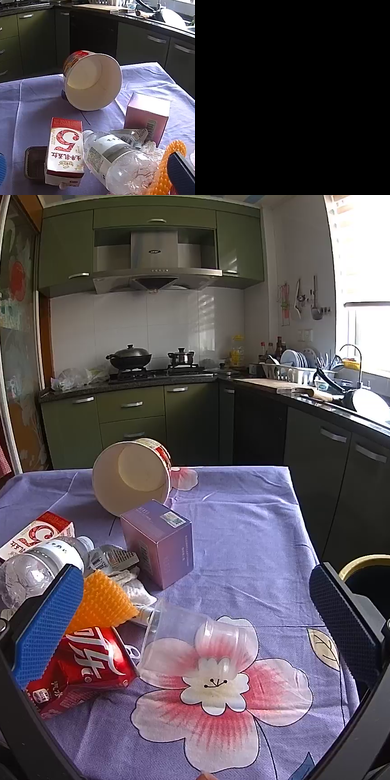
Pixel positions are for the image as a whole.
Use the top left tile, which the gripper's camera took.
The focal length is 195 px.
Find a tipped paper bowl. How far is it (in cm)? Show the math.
Position in the image: (92, 81)
Opposite edges: (90, 111), (94, 52)
Apparent size = √((94 - 90)² + (111 - 52)²) = 59 px
Actual size ≈ 13.3 cm
Depth = focal length · actual size / apparent size = 195 · 13.3 / 59 = 44.0 cm
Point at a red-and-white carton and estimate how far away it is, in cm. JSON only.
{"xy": [64, 151], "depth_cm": 27.5}
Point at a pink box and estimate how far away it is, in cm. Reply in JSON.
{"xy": [146, 114], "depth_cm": 32.7}
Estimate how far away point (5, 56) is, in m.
1.710
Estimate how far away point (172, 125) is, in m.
0.408
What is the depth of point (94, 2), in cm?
162.1
